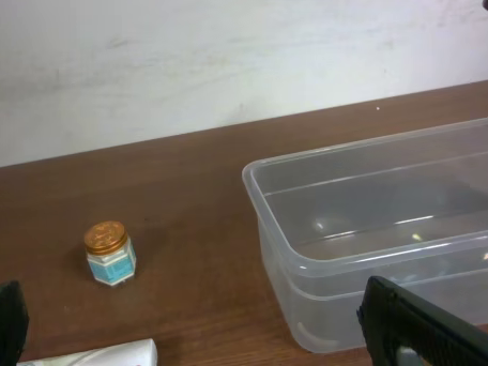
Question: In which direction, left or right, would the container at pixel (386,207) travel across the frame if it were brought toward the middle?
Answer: Left

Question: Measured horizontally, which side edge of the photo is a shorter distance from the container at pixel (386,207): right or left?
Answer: Right

